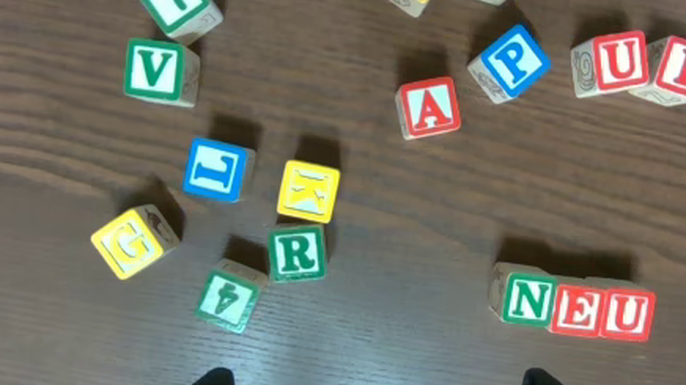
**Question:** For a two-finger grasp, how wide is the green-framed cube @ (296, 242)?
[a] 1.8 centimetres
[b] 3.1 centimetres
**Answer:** [b] 3.1 centimetres

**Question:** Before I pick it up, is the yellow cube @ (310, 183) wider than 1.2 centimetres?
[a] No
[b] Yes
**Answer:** [b] Yes

